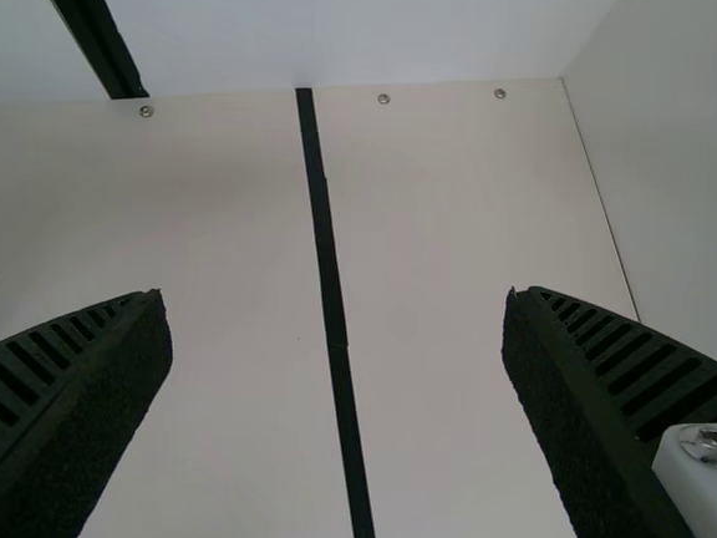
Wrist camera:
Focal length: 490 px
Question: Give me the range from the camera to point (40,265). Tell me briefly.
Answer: Relative to the camera, point (40,265) sits at a depth of 0.458 m.

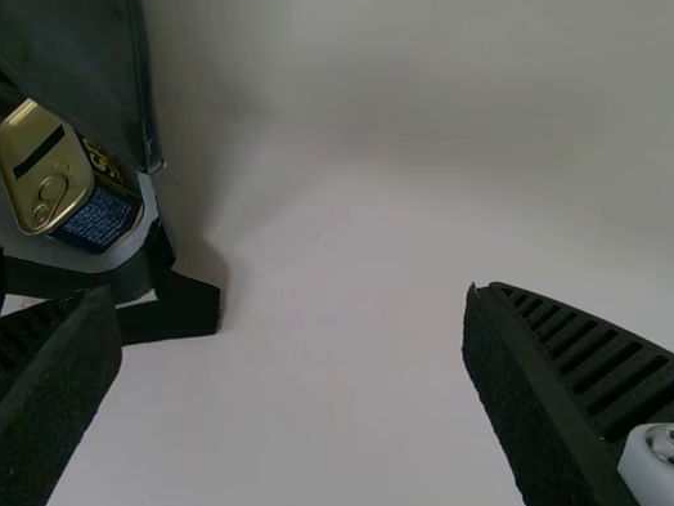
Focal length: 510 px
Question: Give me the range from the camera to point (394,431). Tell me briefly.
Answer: Relative to the camera, point (394,431) sits at a depth of 0.247 m.

